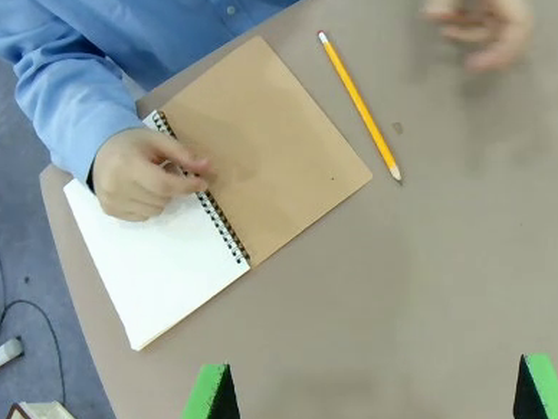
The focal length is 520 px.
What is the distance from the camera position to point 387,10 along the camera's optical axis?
0.50 meters

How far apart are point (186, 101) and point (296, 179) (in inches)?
6.24

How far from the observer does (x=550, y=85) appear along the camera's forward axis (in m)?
0.43

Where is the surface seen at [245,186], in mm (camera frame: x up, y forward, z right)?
(22, 497, -32)

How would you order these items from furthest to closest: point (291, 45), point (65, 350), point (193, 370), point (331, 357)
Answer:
point (65, 350)
point (291, 45)
point (193, 370)
point (331, 357)

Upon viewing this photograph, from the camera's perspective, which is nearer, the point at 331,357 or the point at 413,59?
the point at 331,357

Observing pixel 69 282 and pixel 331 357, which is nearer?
pixel 331 357

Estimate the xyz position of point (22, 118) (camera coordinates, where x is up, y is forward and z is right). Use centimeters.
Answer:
(33.1, 177.1, -96.4)

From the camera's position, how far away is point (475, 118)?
44.5 cm

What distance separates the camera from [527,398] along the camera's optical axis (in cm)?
11.6

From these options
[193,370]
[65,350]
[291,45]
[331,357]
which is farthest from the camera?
[65,350]

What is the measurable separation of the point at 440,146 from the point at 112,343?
37.1 cm

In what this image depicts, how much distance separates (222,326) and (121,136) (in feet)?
0.65

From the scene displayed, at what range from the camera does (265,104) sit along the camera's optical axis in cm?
51.4

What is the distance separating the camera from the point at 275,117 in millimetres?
506

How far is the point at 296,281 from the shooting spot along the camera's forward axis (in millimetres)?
458

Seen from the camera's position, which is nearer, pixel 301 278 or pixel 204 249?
pixel 301 278

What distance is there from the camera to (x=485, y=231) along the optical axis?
0.42 m

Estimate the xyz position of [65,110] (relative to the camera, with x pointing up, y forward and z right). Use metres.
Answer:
(0.103, 0.515, -0.227)

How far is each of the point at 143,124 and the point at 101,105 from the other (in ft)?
0.16

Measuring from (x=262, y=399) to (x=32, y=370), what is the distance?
1330 millimetres

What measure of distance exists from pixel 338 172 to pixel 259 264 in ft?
0.36

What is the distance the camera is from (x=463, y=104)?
0.45 metres
